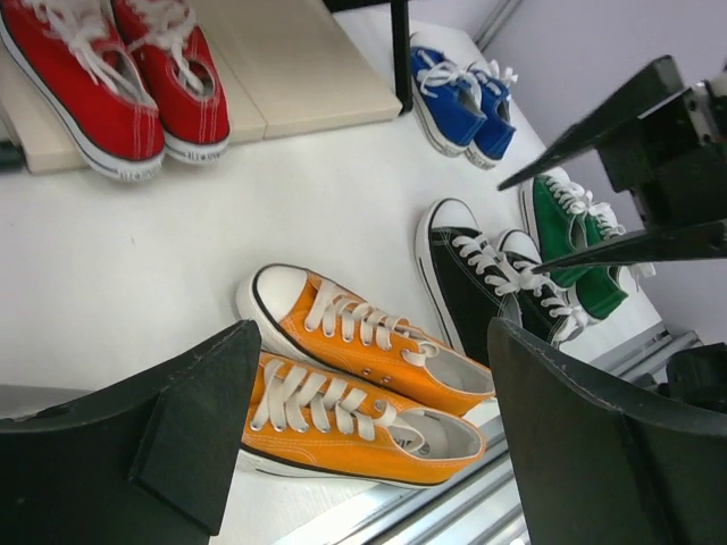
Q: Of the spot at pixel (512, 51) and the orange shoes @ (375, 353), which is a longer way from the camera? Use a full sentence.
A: Given the spot at pixel (512, 51) and the orange shoes @ (375, 353), the farther one from the lens is the spot at pixel (512, 51).
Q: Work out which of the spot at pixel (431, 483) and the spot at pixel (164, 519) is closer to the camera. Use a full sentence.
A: Of the spot at pixel (431, 483) and the spot at pixel (164, 519), nearest the camera position is the spot at pixel (164, 519).
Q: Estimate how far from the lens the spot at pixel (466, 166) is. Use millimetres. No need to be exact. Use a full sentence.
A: The depth of the spot at pixel (466, 166) is 692 mm.
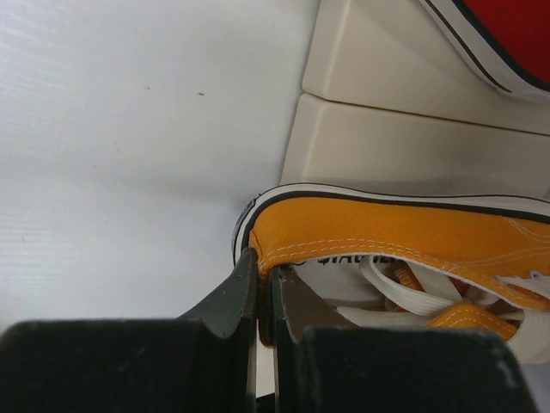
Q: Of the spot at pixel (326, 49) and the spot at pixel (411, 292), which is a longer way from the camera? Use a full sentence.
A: Given the spot at pixel (326, 49) and the spot at pixel (411, 292), the farther one from the lens is the spot at pixel (326, 49).
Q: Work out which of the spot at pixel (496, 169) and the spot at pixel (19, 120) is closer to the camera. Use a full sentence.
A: Of the spot at pixel (496, 169) and the spot at pixel (19, 120), nearest the camera position is the spot at pixel (19, 120).
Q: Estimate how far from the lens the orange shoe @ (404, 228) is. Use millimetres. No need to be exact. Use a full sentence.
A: The depth of the orange shoe @ (404, 228) is 142 mm.
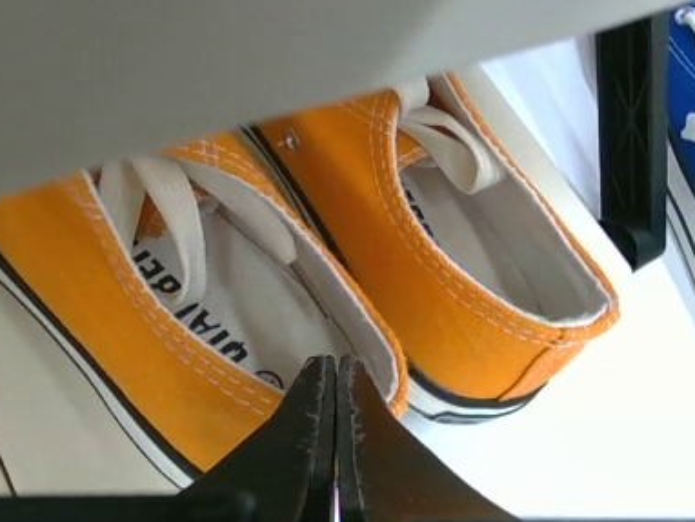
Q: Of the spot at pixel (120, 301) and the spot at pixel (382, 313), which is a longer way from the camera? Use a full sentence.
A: Given the spot at pixel (120, 301) and the spot at pixel (382, 313), the farther one from the lens is the spot at pixel (382, 313).
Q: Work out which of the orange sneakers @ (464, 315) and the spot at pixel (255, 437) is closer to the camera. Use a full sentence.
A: Of the orange sneakers @ (464, 315) and the spot at pixel (255, 437), nearest the camera position is the spot at pixel (255, 437).
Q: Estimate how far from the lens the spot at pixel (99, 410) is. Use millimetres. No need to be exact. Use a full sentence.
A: The depth of the spot at pixel (99, 410) is 200 mm.
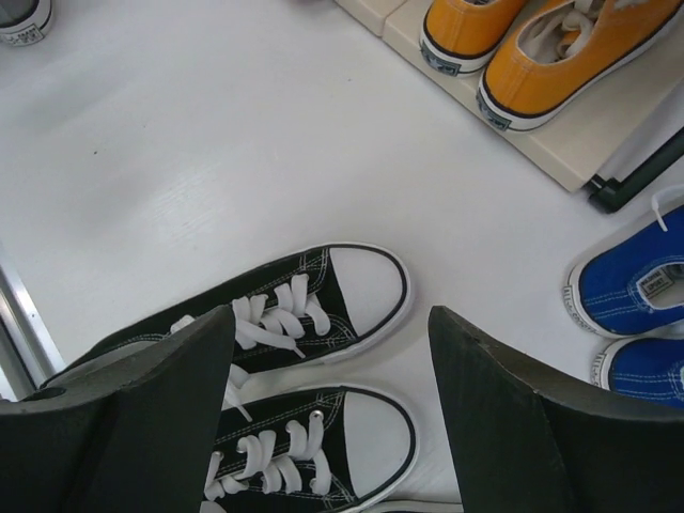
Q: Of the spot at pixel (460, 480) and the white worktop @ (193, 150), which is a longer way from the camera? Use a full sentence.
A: Given the spot at pixel (460, 480) and the white worktop @ (193, 150), the farther one from the lens is the white worktop @ (193, 150).
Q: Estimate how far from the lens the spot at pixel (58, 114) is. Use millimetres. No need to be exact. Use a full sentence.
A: The depth of the spot at pixel (58, 114) is 384 mm.
